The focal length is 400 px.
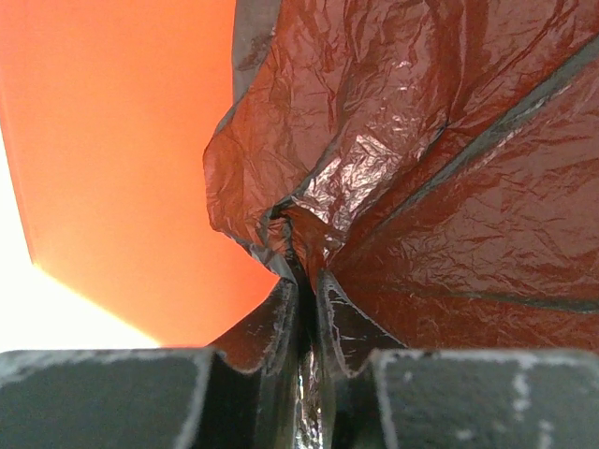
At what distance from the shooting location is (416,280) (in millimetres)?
177

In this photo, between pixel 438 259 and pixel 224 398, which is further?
pixel 438 259

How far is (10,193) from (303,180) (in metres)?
0.22

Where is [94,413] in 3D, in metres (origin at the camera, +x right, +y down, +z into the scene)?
(-0.016, 0.014, 0.031)

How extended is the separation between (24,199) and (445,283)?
0.27m

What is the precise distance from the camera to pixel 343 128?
15.6cm

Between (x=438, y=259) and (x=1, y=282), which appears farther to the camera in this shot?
(x=1, y=282)

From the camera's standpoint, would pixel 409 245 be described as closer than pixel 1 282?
Yes

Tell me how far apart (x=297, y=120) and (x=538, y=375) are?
0.14 metres

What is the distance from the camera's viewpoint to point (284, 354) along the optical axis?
0.08 m

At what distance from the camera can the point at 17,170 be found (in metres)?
0.27

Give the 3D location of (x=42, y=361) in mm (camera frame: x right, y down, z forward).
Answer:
(-21, 11, 33)

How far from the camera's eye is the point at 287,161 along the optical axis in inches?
6.18

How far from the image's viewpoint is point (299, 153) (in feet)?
0.51

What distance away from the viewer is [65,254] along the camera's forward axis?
292 millimetres

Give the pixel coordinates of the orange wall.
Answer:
[119, 159]

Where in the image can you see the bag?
[474, 187]

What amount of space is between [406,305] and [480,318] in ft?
0.11

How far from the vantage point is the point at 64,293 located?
315mm
